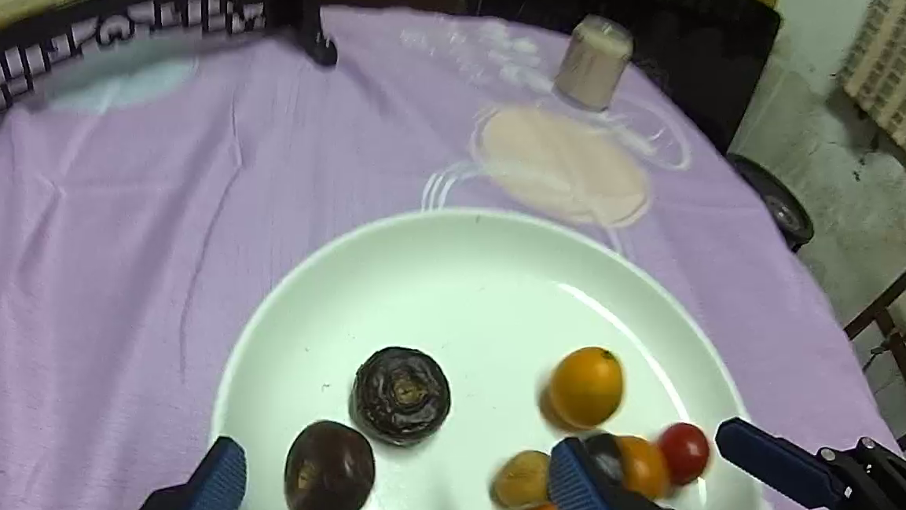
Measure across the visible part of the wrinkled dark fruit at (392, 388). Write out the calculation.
Physical size ~ 4.0 cm
Opposite edges: (362, 366), (440, 425)
Apparent size = sqrt((440 - 362)**2 + (425 - 366)**2) = 98 px
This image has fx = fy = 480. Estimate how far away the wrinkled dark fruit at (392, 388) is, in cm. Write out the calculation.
Distance = focal length * physical size / apparent size = 480 * 4.0 / 98 = 19.6 cm
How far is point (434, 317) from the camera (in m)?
0.240
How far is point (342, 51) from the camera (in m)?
0.429
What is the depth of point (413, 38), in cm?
47.6
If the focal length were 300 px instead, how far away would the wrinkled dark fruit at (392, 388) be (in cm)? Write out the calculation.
Distance = focal length * physical size / apparent size = 300 * 4.0 / 98 = 12.2 cm
